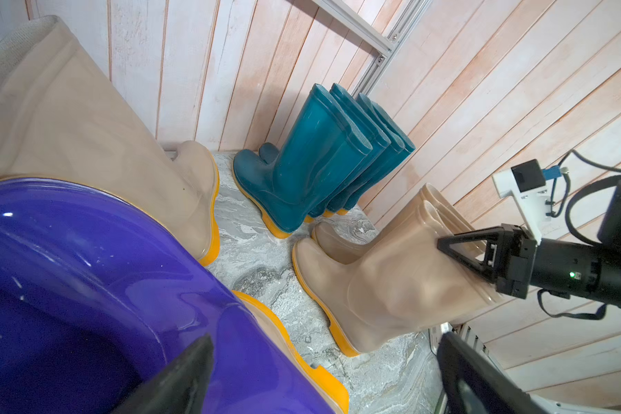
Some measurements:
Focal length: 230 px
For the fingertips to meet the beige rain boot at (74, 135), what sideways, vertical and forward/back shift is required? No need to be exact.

Left 8 inches, then up 2 inches, then forward 5 inches.

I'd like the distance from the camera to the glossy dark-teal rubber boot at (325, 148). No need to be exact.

~16 inches.

